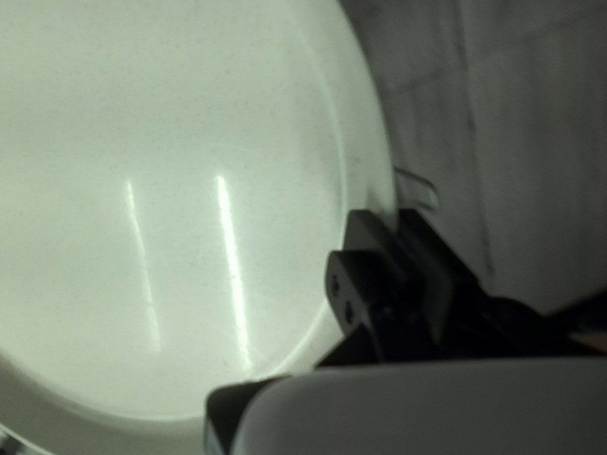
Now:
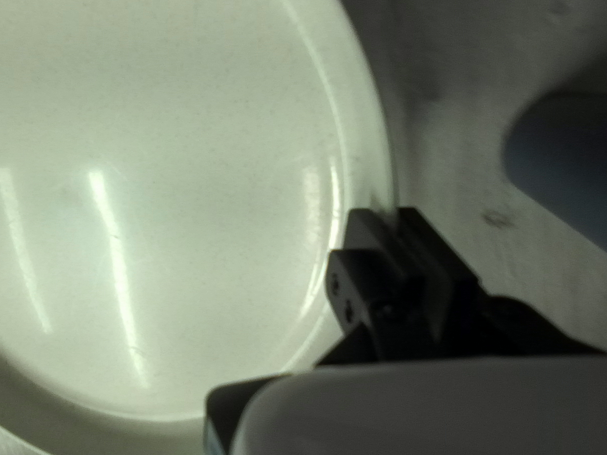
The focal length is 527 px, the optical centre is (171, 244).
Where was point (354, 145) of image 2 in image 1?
moved
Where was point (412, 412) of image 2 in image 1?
on the gripper
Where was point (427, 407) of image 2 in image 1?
on the gripper
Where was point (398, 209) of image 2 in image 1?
on the gripper
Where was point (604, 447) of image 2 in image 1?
on the gripper
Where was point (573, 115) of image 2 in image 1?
out of view
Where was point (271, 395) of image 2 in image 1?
on the gripper
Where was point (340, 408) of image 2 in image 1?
on the gripper
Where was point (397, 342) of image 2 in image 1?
on the gripper
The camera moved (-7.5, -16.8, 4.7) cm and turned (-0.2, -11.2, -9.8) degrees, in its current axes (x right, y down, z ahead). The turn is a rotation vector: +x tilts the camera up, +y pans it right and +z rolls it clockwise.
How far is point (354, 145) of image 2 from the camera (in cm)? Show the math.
In image 1: it moved, so can't triangulate
Depth by eye ≈ 15.8 cm
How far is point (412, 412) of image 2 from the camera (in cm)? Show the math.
In image 1: it moves with the camera, so can't triangulate
Depth by eye ≈ 7.6 cm
